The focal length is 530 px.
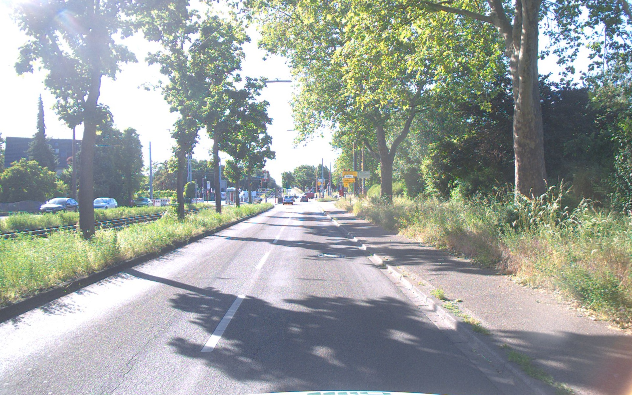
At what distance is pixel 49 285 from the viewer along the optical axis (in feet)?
26.4

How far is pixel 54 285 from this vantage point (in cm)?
812

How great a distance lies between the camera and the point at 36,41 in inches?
424

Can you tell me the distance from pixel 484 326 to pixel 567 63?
46.4 ft

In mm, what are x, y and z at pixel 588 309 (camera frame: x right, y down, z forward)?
(3210, 1322, 6381)

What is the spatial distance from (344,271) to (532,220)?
398cm

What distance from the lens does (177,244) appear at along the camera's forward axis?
15.5 meters

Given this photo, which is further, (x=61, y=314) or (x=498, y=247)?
(x=498, y=247)

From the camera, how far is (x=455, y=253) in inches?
483

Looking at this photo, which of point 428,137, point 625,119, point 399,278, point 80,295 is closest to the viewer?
point 80,295

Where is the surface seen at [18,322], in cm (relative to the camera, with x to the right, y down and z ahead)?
(-360, 146, 632)

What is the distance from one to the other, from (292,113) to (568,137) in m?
17.4

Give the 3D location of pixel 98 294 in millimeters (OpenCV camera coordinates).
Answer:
(-3416, 1473, 8172)

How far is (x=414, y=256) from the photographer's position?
12297mm

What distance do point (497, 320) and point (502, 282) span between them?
96.0 inches

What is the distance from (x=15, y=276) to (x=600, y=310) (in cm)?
765

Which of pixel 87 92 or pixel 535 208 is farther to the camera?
pixel 87 92

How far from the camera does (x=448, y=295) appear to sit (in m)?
7.64

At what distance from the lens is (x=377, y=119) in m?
27.7

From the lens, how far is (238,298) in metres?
7.76

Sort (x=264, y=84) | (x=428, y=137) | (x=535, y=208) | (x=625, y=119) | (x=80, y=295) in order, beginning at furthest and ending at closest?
(x=428, y=137)
(x=264, y=84)
(x=625, y=119)
(x=535, y=208)
(x=80, y=295)

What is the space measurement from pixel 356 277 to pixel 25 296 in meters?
5.40

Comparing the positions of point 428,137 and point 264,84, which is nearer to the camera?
point 264,84
